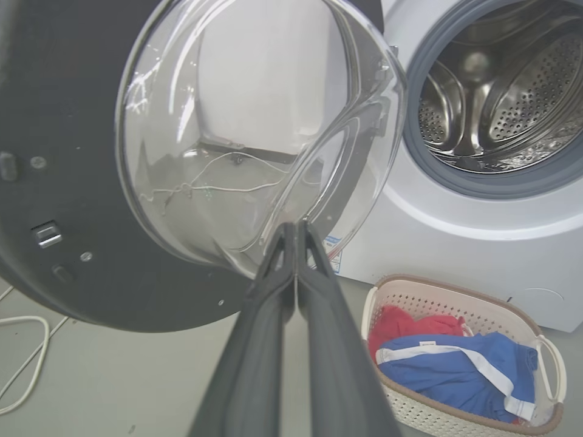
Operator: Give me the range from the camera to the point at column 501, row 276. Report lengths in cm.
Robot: 58.0 centimeters or so.
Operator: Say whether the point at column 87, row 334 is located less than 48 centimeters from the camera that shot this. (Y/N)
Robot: N
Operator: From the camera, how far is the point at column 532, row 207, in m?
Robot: Its depth is about 0.495 meters.
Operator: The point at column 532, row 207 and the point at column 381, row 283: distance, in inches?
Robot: About 11.9 inches apart.
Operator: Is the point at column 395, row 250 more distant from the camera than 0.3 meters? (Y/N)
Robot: Y
